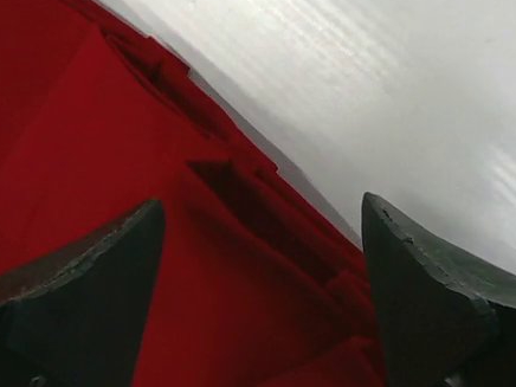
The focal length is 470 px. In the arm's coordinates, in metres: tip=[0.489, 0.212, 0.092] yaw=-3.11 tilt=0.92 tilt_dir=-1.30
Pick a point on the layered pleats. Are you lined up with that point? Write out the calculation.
Layered pleats: at (75, 143)
Going straight down, the gripper lands at: (299, 193)
Error right in the picture ~ -0.103 m
Error up in the picture ~ 0.022 m
Picture right, in the arm's axes = (cos(yaw), sin(yaw)) = (cos(-3.11), sin(-3.11)) = (-1.000, -0.032)
Picture up, in the arm's axes = (-sin(yaw), cos(yaw)) = (0.032, -1.000)
Move = error right * picture right + error up * picture up = -0.103 * (-1.000, -0.032) + 0.022 * (0.032, -1.000) = (0.104, -0.019) m
Goal = tip + move = (0.489, 0.212) + (0.104, -0.019) = (0.593, 0.193) m
Distance to move = sqrt(0.104**2 + (-0.019)**2) = 0.106 m
Lined up (within 0.02 m)? 0.106 >= 0.02, so no
